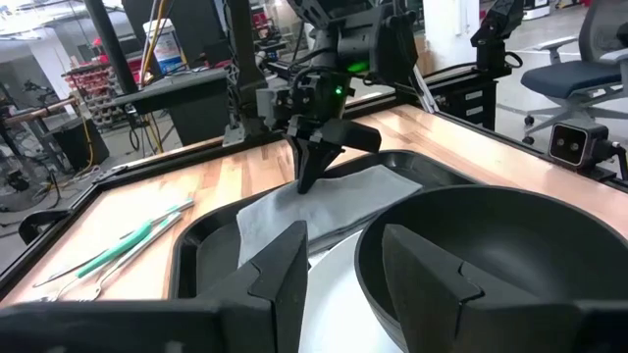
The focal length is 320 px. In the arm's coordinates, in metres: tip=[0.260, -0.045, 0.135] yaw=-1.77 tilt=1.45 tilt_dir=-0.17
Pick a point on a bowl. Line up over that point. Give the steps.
Bowl: pixel (510, 244)
Where the gripper would land: below the image
Offset right in the image ≈ 0.115 m
Offset up in the image ≈ 0.103 m
Image right, in the arm's axes = (cos(yaw), sin(yaw)) = (cos(-1.77), sin(-1.77)) = (-0.198, -0.980)
Image up, in the arm's axes = (-sin(yaw), cos(yaw)) = (0.980, -0.198)
Move = offset right × image right + offset up × image up = 0.115 × (-0.198, -0.980) + 0.103 × (0.980, -0.198) = (0.078, -0.133) m
Goal = tip + move = (0.260, -0.045) + (0.078, -0.133) = (0.338, -0.178) m
Distance to move = √(0.078² + (-0.133)²) = 0.154 m
Lined up to begin with (within 0.02 m)? 0.154 ≥ 0.02, so no
